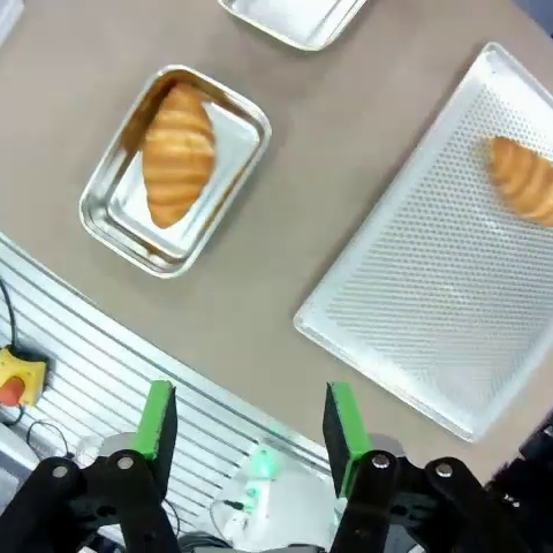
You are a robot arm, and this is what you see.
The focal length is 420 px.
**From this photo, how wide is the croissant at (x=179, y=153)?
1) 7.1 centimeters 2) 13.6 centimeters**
1)

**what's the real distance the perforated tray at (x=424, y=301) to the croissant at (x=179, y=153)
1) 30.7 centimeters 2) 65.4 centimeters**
1)

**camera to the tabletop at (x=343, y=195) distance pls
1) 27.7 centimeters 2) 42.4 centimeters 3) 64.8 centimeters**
2)

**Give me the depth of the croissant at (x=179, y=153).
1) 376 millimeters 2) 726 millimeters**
1)

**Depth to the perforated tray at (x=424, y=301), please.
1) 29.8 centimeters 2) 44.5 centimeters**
2)

